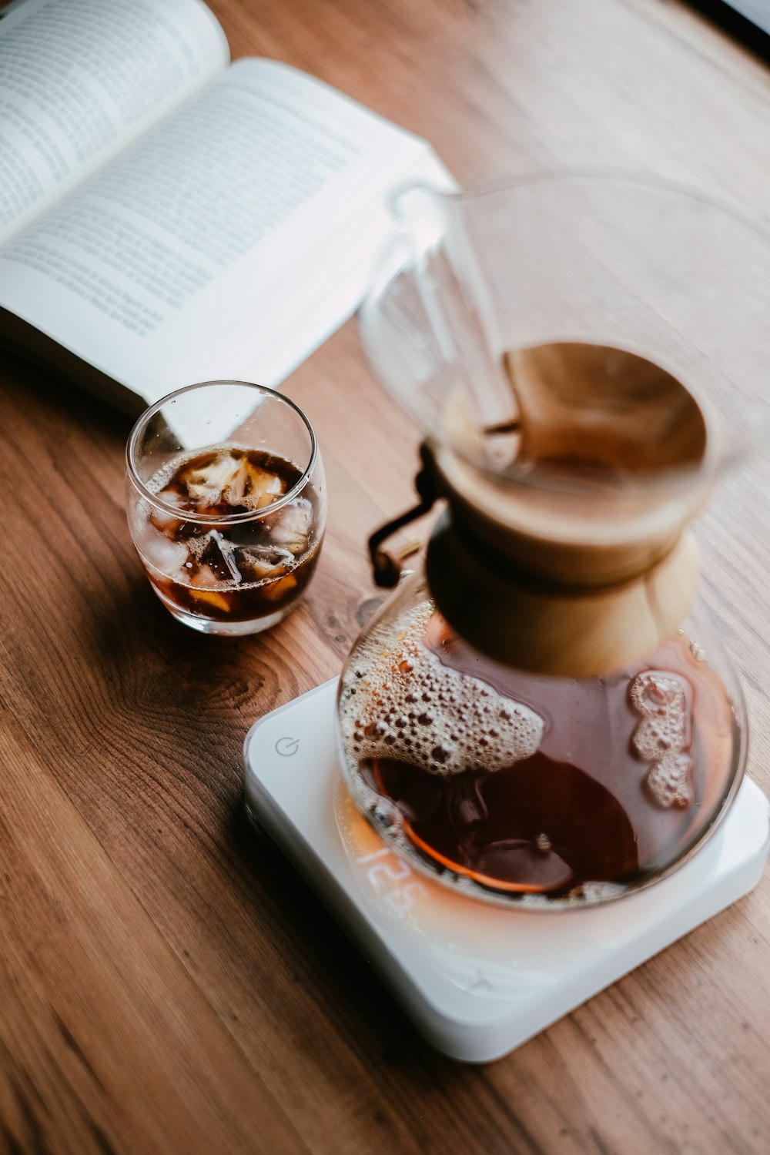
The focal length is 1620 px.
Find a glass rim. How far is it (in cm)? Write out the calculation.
Position in the image: (219, 517)
Edge pixels: (126, 461), (318, 452)
Apparent size = √((318 - 126)² + (461 - 452)²) = 192 px
True size ≈ 7.3 cm
Depth = focal length × true size / apparent size = 1620 × 7.3 / 192 = 61.6 cm
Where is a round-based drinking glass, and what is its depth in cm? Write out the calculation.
Position in the image: (225, 503)
Edge pixels: (214, 381), (237, 633)
Apparent size = √((237 - 214)² + (633 - 381)²) = 253 px
True size ≈ 10.1 cm
Depth = focal length × true size / apparent size = 1620 × 10.1 / 253 = 64.7 cm
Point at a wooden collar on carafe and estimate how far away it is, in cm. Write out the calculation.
Position in the image: (568, 531)
Edge pixels: (522, 667), (631, 353)
Apparent size = √((631 - 522)² + (667 - 353)²) = 332 px
True size ≈ 10.0 cm
Depth = focal length × true size / apparent size = 1620 × 10.0 / 332 = 48.8 cm
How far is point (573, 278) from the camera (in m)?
0.578
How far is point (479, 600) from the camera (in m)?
0.497
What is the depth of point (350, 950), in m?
0.585
